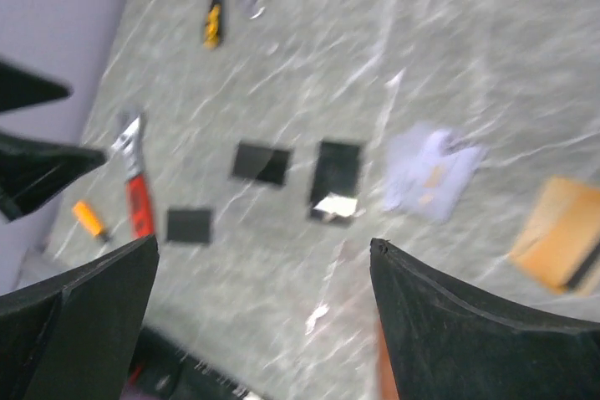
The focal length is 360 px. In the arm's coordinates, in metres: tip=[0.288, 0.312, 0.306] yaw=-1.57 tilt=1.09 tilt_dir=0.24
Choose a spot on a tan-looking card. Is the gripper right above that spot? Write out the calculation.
Tan-looking card: pixel (566, 248)
Spot straight below the gripper: (378, 255)
Offset right in the picture ≈ 0.177 m
Offset up in the picture ≈ 0.005 m
Picture right, in the arm's axes = (cos(yaw), sin(yaw)) = (cos(-1.57), sin(-1.57)) = (0.001, -1.000)
Picture up, in the arm's axes = (-sin(yaw), cos(yaw)) = (1.000, 0.001)
Move = offset right × picture right + offset up × picture up = 0.177 × (0.001, -1.000) + 0.005 × (1.000, 0.001) = (0.005, -0.177) m
Target = tip + move = (0.288, 0.312) + (0.005, -0.177) = (0.293, 0.135) m
Length of the move = √(0.005² + (-0.177)²) = 0.177 m
Lined up (within 0.02 m)? 0.177 ≥ 0.02, so no
